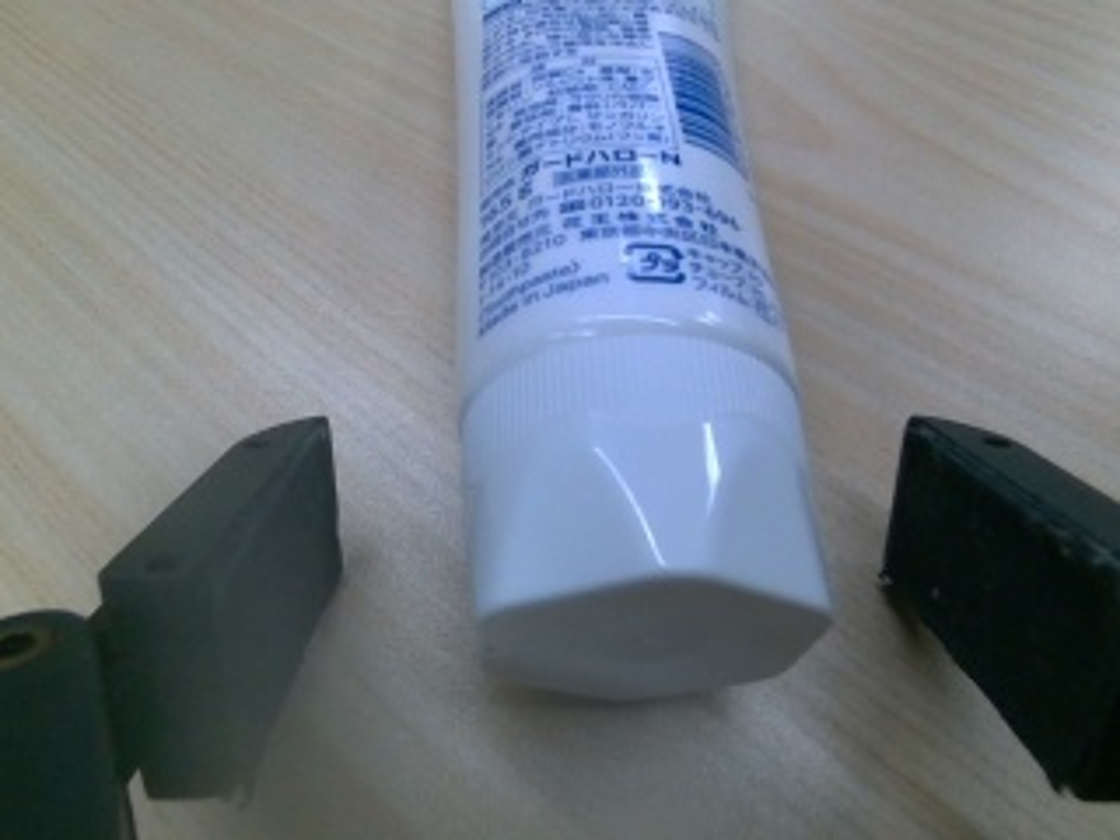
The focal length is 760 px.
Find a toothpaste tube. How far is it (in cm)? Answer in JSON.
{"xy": [610, 229], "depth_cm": 8.5}
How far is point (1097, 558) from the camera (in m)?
0.062
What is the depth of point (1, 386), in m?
0.119
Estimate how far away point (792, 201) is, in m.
0.138
